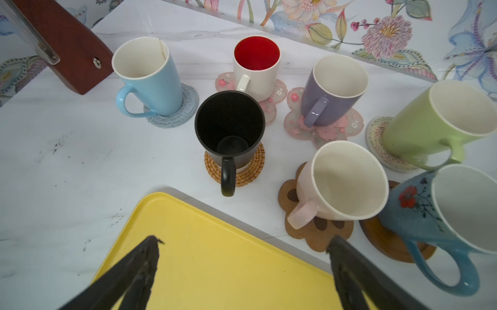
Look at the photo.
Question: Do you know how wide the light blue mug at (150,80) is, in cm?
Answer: 7.9cm

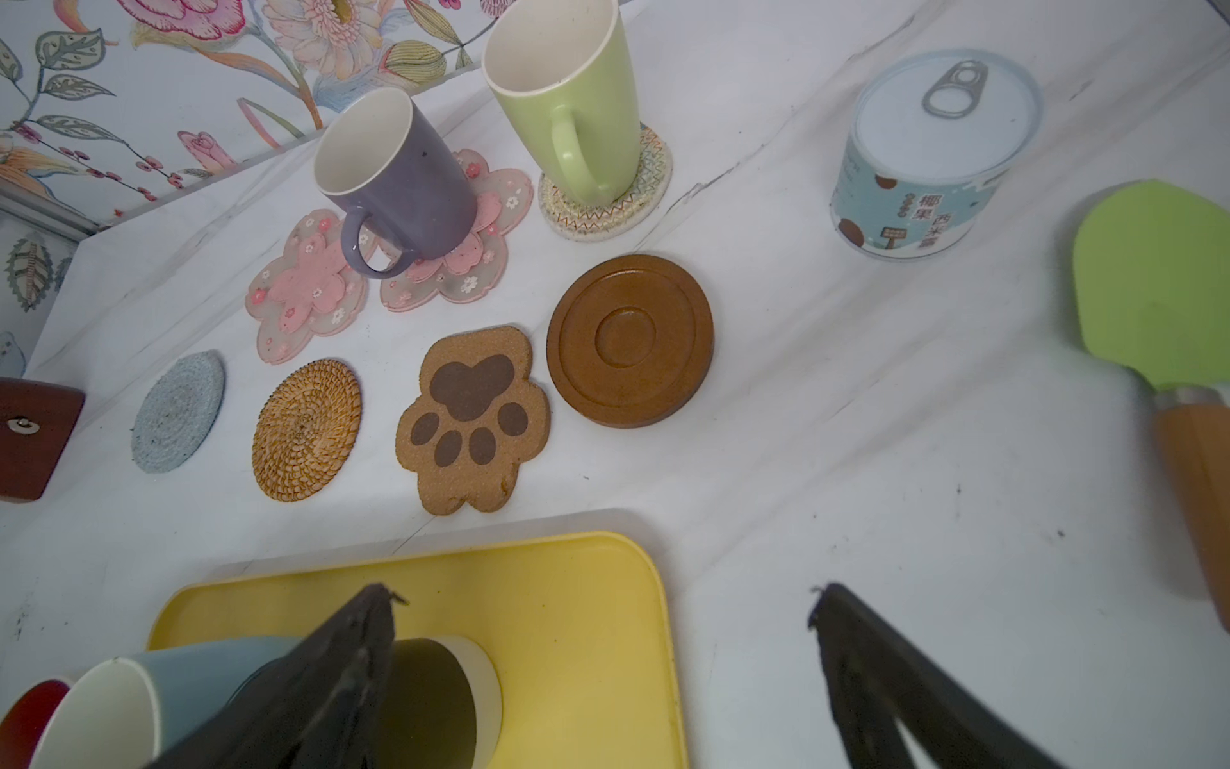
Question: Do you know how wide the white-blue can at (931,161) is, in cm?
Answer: 7.5cm

